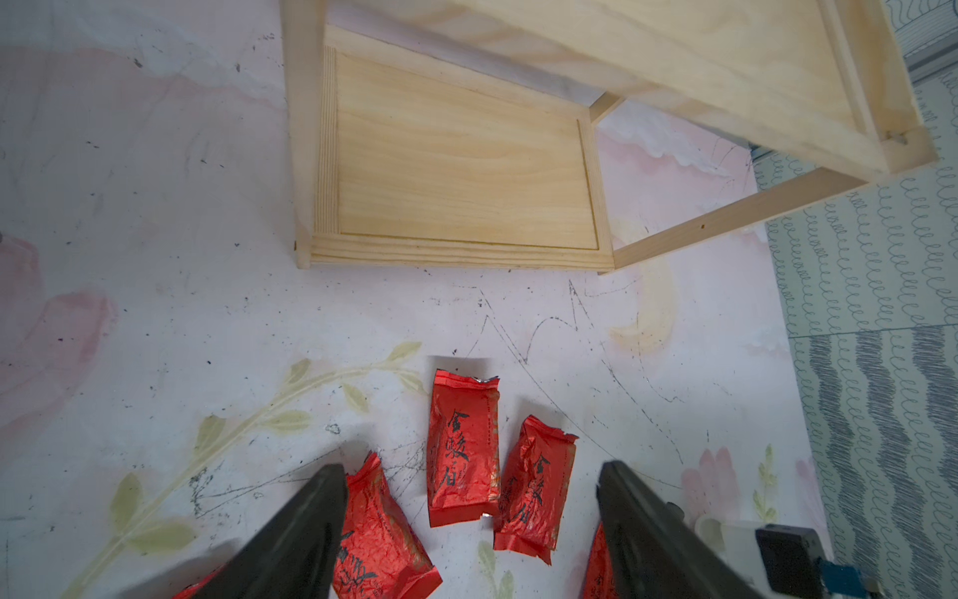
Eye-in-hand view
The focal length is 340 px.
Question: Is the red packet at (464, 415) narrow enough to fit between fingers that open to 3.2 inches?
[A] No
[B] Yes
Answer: [B] Yes

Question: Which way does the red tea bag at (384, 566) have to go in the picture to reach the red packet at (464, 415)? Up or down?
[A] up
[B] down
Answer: [A] up

